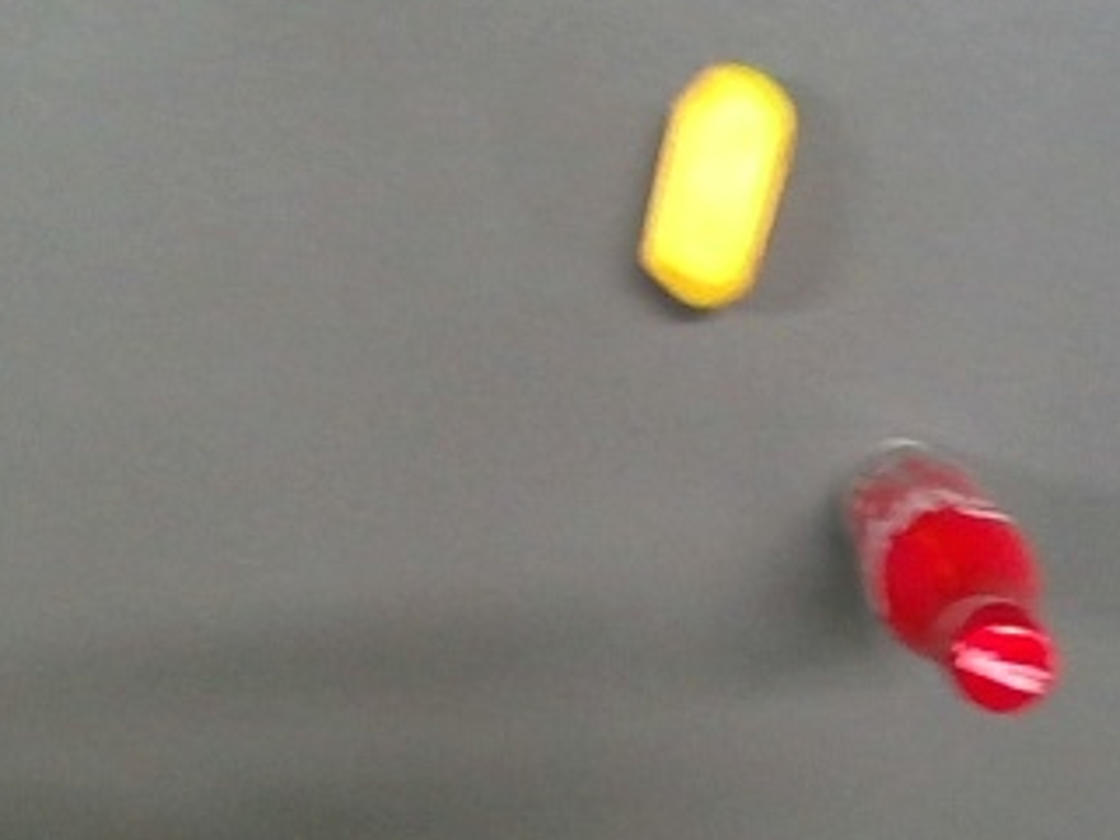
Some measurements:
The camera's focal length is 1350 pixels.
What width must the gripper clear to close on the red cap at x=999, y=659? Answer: around 2.7cm
